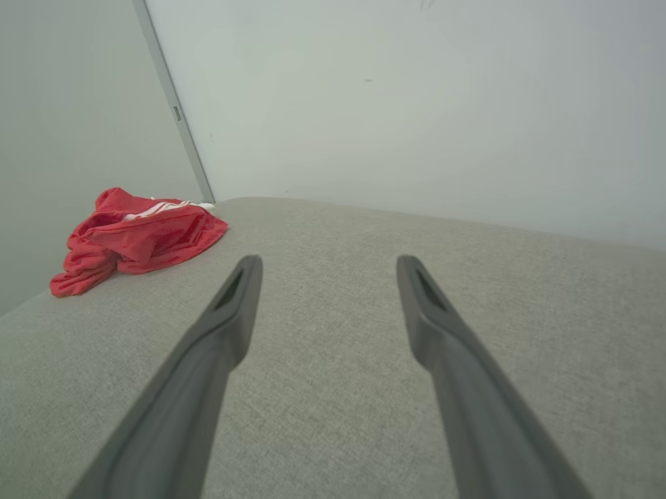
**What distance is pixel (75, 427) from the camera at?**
~239 mm

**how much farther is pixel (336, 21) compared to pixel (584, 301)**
~296 mm

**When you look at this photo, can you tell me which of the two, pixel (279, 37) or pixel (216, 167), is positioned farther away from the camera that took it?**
pixel (216, 167)

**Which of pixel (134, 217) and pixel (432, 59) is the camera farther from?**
pixel (432, 59)

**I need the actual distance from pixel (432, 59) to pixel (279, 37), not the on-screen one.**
~311 mm

